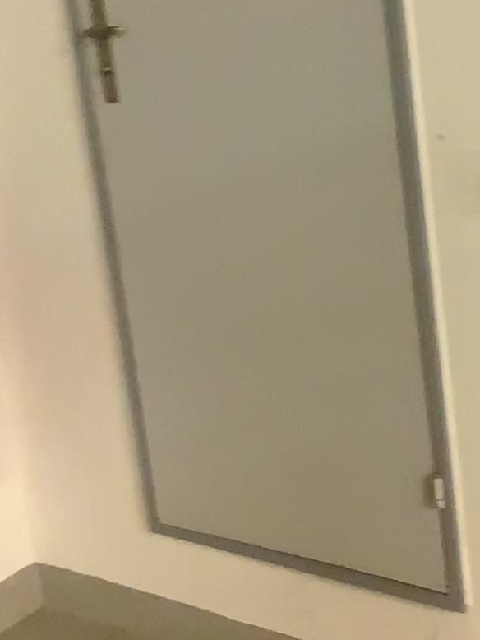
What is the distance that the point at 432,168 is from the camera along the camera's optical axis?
2.25 metres

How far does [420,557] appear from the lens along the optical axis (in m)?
2.51

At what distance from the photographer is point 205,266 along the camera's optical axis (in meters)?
2.67

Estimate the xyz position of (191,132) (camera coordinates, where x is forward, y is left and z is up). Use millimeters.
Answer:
(2584, 94, 371)

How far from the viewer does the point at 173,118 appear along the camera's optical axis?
2.61m

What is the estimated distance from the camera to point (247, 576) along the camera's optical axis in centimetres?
289

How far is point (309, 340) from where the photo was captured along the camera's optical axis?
2.53 meters

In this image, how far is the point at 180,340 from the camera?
2.78 m

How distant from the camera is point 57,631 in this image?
3.26m

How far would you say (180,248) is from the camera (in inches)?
106
